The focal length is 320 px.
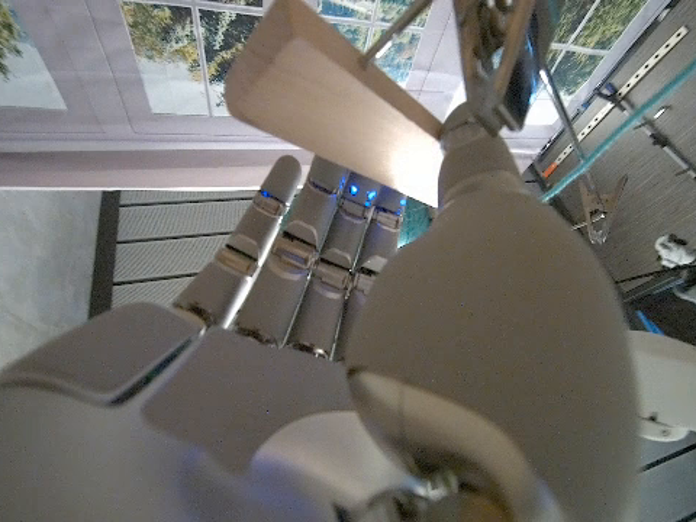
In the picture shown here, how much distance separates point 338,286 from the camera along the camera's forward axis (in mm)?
115

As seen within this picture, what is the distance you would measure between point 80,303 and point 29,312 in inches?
9.07

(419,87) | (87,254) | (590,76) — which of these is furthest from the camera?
(87,254)

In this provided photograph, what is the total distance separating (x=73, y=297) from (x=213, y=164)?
682mm

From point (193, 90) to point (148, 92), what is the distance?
82 mm

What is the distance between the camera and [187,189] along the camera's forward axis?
80.8cm

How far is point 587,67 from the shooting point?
846 millimetres

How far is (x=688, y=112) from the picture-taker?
196.2 centimetres

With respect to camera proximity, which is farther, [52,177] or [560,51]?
[560,51]

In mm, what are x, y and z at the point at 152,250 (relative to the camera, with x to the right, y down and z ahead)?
(-809, -41, 1298)

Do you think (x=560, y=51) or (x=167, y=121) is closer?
(x=167, y=121)

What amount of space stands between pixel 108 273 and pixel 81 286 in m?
0.156

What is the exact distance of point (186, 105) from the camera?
65.4 centimetres

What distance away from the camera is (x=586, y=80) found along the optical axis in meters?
0.878

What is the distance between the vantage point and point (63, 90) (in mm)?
572

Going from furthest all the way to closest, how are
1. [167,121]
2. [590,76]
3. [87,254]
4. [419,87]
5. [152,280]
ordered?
1. [152,280]
2. [87,254]
3. [590,76]
4. [419,87]
5. [167,121]

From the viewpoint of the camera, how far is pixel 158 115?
0.654 m

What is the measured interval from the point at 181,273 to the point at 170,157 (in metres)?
0.686

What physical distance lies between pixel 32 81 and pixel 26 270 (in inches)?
19.38

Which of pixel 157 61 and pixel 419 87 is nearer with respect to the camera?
pixel 157 61

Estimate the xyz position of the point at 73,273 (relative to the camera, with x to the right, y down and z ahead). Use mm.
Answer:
(-886, 37, 998)

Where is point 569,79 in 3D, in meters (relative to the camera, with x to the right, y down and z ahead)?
(0.564, -0.430, 0.859)

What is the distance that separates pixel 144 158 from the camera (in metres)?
0.717
